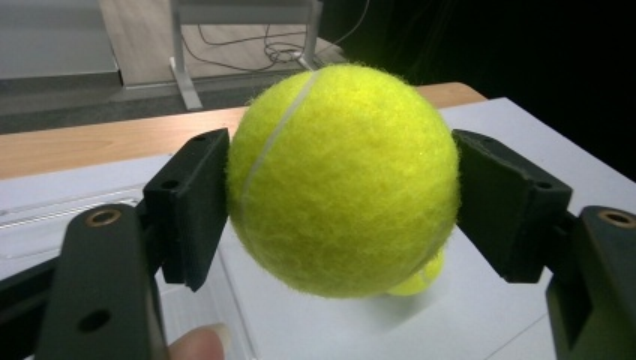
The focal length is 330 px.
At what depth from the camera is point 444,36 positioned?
142.5 centimetres

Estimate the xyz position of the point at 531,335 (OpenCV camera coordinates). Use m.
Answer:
(0.179, 0.130, 0.271)

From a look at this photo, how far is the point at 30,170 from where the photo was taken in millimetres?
323

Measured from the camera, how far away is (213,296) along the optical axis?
0.798 feet

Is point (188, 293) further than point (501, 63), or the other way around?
point (501, 63)

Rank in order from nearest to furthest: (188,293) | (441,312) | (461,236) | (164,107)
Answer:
(188,293)
(441,312)
(461,236)
(164,107)

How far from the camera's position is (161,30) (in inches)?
82.67

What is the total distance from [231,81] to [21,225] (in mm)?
1677

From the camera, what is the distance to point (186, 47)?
73.03 inches

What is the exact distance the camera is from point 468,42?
138.0 cm

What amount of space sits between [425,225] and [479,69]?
1.528 meters

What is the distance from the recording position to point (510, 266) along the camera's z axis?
0.083 m

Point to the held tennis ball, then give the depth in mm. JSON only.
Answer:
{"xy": [342, 180], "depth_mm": 79}

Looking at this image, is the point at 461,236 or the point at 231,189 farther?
the point at 461,236

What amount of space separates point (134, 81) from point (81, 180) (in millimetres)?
1562

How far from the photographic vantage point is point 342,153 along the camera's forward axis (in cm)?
7.9

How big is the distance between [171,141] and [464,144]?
0.366 metres

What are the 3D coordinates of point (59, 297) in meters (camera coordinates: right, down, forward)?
(-0.043, 0.019, 0.053)
